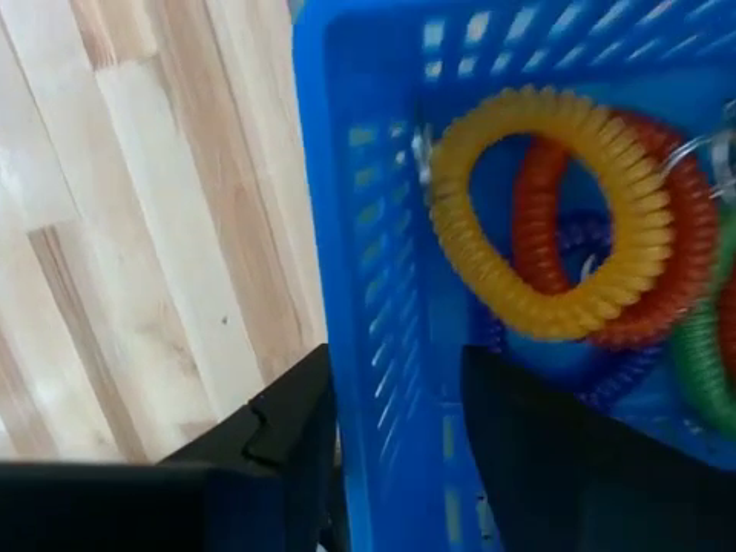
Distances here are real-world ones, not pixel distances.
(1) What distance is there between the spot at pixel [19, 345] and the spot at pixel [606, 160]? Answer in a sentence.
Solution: It's about 0.393 meters.
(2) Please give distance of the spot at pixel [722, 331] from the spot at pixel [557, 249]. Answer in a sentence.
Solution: It's about 0.049 meters.
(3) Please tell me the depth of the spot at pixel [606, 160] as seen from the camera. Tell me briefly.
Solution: 0.116 meters, roughly.
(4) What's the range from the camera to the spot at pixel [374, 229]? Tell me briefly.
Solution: About 0.100 meters from the camera.
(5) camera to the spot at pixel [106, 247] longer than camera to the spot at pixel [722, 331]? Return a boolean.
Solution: true
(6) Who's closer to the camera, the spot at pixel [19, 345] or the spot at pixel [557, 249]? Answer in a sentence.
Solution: I'd say the spot at pixel [557, 249].
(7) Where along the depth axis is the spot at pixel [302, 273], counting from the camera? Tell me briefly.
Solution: Roughly 0.309 meters from the viewpoint.
